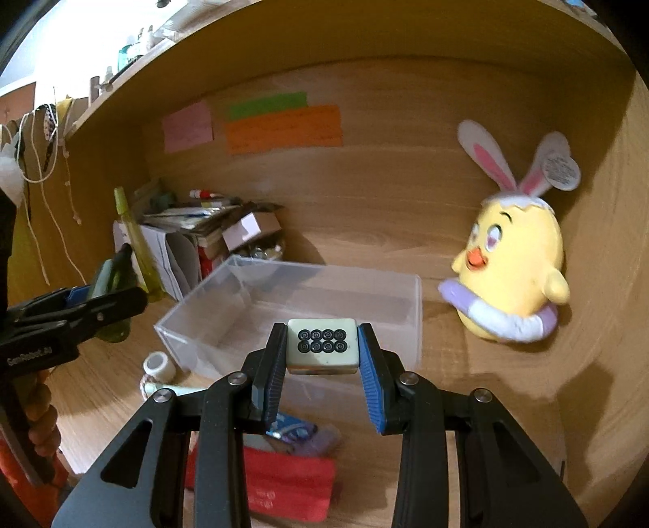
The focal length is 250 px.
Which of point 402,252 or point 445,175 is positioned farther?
point 402,252

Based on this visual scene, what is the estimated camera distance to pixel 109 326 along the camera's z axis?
4.78 inches

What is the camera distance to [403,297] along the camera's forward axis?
295 mm

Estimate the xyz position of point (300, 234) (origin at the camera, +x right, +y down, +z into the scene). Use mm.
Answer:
(-35, -61, 437)

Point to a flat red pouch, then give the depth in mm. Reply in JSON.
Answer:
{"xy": [284, 483], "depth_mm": 129}

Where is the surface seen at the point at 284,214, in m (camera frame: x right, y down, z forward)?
(-0.063, -0.097, 0.428)

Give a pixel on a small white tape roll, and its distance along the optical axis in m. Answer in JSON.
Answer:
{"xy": [159, 366], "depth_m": 0.248}

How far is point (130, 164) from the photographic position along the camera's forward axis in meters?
0.416

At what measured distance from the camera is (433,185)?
1.058 ft

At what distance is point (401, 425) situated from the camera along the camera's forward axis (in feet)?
0.198

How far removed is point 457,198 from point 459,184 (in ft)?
0.070

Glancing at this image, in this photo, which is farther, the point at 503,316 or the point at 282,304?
the point at 282,304

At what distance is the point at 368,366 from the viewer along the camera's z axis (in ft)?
0.293

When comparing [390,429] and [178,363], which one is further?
[178,363]

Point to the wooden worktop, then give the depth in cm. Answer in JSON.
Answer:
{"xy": [507, 398], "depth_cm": 18.7}

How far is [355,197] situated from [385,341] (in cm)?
21.8

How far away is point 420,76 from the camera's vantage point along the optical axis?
246mm

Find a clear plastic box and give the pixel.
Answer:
[418, 313]

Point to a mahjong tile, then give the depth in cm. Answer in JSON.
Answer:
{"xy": [323, 345], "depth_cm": 11.2}

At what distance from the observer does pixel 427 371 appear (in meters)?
0.246

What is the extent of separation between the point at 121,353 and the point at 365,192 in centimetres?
46.0

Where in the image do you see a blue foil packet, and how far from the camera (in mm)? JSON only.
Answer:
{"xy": [290, 431], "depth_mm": 195}

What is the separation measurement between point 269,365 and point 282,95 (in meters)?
0.387
